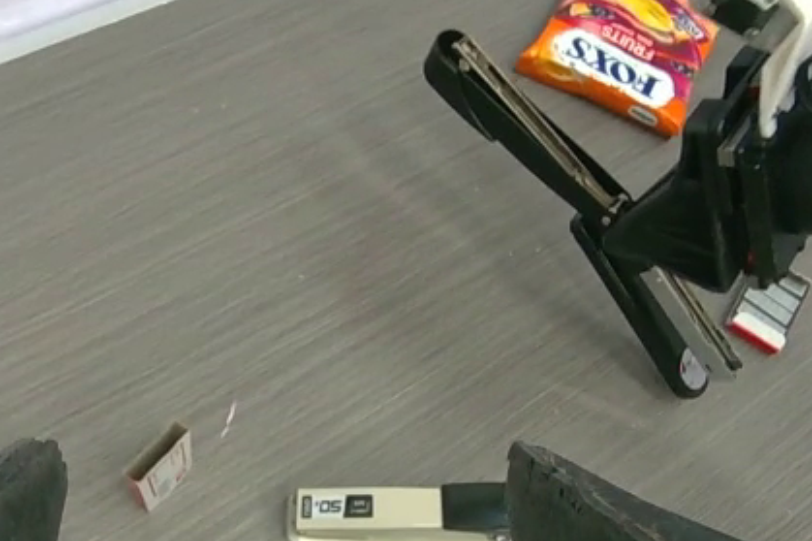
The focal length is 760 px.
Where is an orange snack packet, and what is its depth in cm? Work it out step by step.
Pixel: (623, 45)
Edges: (555, 12), (697, 74)
Size in pixels = sqrt((697 - 555)**2 + (74 - 12)**2) = 155 px
Physical size ~ 12.3 cm
Depth = focal length * physical size / size in pixels = 760 * 12.3 / 155 = 60.3 cm
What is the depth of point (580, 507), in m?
0.11
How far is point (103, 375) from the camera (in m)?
0.48
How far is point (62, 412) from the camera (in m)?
0.47
